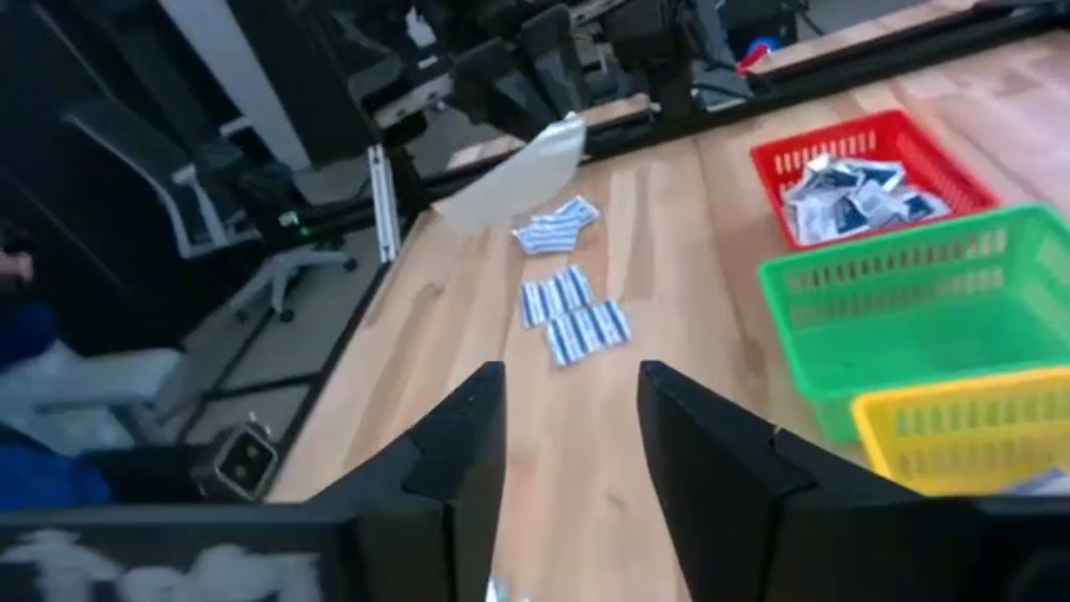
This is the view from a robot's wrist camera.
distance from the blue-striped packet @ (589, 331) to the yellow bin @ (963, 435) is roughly 247 mm
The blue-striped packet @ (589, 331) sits 438 mm from the camera.
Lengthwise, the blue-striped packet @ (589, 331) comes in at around 64 mm.
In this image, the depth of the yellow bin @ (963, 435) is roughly 246 mm.
